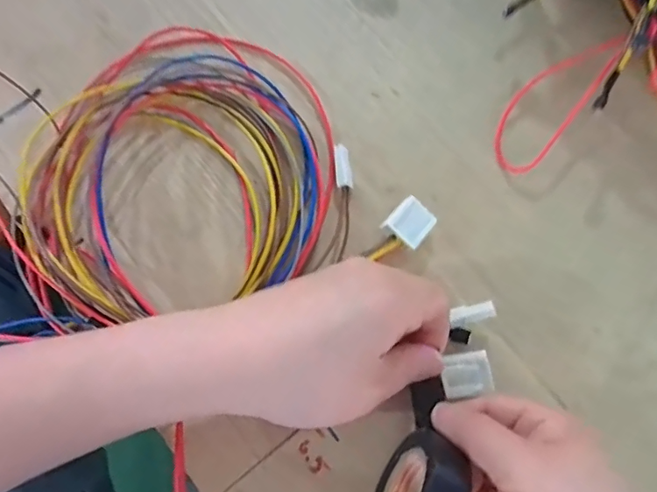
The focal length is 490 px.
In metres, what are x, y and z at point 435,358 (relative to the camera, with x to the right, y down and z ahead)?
(0.054, 0.056, 0.245)

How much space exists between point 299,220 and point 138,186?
10.1 cm

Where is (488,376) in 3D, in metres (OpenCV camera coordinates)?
(0.082, 0.067, 0.252)

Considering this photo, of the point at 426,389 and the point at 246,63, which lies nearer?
the point at 426,389

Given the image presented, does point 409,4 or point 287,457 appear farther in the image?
point 409,4

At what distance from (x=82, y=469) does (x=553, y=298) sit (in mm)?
390

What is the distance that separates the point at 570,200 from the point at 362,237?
0.411 ft

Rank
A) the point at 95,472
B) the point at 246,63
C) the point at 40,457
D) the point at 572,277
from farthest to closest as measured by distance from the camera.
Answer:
the point at 95,472
the point at 246,63
the point at 572,277
the point at 40,457

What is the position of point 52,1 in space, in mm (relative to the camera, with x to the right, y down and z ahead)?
(-180, -160, 319)

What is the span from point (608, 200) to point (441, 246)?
103 millimetres

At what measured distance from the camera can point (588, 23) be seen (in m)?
0.323

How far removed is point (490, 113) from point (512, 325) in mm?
132

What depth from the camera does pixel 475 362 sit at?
249 mm

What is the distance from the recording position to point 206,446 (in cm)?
25.3

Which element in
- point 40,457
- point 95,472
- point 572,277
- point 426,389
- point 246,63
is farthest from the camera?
point 95,472

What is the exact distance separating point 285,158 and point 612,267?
0.200 m

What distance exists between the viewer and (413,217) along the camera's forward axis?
10.70 inches

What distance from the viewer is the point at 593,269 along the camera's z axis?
0.277 m

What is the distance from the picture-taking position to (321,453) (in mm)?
255

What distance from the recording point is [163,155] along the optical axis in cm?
29.9

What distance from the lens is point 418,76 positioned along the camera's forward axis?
1.031 ft

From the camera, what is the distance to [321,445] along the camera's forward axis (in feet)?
0.840

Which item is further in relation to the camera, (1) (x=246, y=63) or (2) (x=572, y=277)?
(1) (x=246, y=63)
